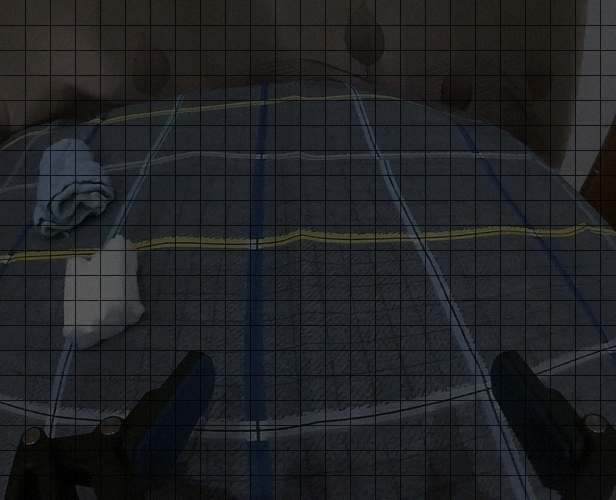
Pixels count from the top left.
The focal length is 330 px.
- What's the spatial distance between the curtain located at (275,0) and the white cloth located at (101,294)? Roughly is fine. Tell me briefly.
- Best guess: 34 centimetres.
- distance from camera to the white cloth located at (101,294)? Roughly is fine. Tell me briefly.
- About 14 centimetres from the camera.
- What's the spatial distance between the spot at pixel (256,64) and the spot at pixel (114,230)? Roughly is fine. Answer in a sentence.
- It's about 27 centimetres.
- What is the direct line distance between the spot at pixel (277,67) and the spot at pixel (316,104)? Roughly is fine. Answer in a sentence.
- My estimate is 8 centimetres.
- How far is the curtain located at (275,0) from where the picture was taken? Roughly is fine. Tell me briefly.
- Estimated at 29 centimetres.
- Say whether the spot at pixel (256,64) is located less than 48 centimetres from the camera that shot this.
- Yes
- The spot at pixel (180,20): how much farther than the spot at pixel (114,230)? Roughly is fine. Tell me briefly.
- 9 centimetres.
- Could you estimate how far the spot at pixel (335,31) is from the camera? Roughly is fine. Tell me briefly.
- Roughly 35 centimetres.
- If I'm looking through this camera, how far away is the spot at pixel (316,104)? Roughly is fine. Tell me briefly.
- 34 centimetres from the camera.
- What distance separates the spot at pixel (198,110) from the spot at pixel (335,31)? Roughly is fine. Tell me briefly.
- Looks like 19 centimetres.
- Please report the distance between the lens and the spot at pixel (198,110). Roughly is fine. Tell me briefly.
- 34 centimetres from the camera.
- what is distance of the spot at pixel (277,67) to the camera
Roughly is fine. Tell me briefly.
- About 37 centimetres from the camera.
